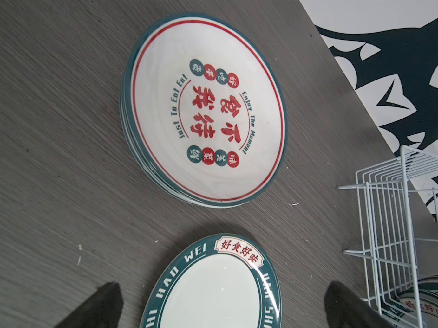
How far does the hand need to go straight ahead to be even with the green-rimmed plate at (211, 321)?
0.087 meters
